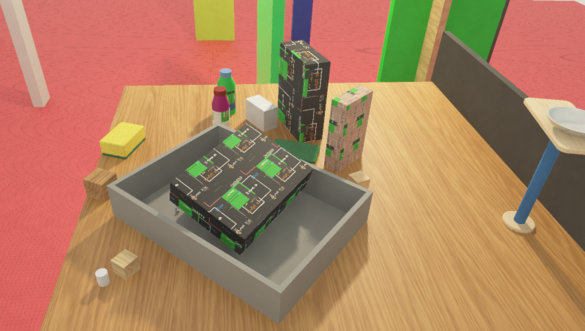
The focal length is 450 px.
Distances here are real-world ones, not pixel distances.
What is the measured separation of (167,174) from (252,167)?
0.701 feet

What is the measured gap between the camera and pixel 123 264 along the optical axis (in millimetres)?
735

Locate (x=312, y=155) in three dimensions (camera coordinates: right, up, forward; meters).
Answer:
(0.045, 0.023, 1.033)

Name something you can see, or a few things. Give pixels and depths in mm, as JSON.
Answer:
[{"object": "bottle", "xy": [221, 107], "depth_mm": 1062}, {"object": "box", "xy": [261, 113], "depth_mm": 1123}, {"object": "block", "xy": [125, 264], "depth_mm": 736}, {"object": "cylinder", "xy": [102, 277], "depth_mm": 722}]

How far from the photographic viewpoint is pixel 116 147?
1004mm

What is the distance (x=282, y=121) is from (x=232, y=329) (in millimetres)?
628

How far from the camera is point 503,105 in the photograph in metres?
1.090

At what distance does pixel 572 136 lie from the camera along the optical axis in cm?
73.9

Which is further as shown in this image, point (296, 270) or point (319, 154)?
point (319, 154)

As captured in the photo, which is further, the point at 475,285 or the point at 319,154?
the point at 319,154

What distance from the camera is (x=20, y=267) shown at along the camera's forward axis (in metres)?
1.796

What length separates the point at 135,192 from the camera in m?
0.882

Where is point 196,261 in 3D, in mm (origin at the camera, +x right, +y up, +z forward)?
(-164, -164, 759)

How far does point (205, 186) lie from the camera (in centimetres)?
78.7

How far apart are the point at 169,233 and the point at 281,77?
53.0 centimetres

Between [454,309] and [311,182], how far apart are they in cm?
36.0

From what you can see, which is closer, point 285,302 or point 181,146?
point 285,302

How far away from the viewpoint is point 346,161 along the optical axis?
40.69 inches
